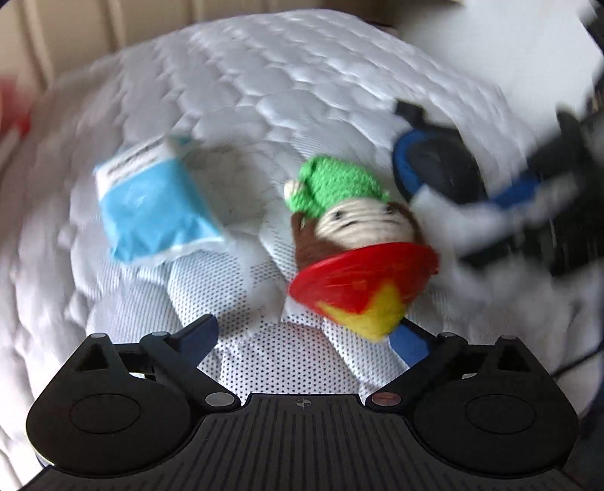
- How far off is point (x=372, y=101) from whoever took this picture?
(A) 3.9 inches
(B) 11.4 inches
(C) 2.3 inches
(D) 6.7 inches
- B
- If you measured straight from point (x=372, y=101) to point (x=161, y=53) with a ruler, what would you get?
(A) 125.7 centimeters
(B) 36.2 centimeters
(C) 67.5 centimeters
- B
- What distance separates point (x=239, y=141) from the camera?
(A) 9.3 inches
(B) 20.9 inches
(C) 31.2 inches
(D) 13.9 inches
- A
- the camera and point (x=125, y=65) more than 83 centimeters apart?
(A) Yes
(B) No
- B
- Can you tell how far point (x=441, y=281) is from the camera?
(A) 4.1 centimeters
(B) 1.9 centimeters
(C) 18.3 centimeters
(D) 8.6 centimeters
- C
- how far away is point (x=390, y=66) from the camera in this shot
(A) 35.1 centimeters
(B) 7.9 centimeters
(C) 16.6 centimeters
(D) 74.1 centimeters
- A
